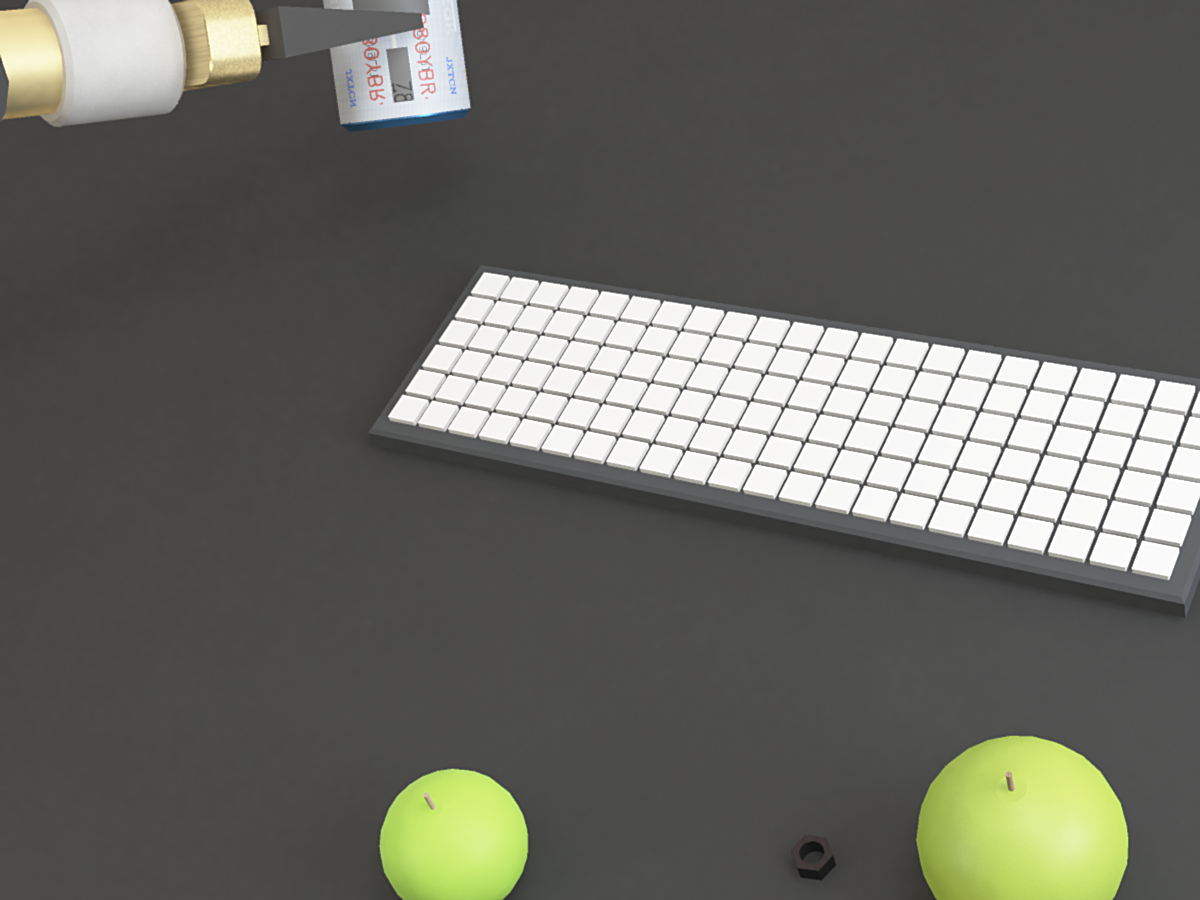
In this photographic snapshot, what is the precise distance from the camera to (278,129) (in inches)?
51.82

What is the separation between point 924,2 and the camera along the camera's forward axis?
123.4cm

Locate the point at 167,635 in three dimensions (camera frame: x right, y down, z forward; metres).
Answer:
(-0.221, 0.095, 1.044)

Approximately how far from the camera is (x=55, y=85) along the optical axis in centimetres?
102.0

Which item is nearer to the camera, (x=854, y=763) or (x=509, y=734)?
(x=854, y=763)

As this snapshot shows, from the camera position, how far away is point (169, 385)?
1.18 m

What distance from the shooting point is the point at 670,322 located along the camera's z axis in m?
1.08

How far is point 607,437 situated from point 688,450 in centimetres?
4.4

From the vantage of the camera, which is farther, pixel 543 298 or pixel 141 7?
pixel 543 298

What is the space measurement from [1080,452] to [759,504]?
15.2 cm

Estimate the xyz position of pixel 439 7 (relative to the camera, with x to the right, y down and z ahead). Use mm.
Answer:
(-89, -244, 1131)

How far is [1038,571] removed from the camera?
36.13 inches

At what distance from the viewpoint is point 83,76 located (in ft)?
3.34

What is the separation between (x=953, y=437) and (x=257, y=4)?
2.208 feet

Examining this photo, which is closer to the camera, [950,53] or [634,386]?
[634,386]

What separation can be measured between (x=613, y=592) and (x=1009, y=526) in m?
0.19

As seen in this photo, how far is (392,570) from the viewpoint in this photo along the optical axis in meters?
1.03
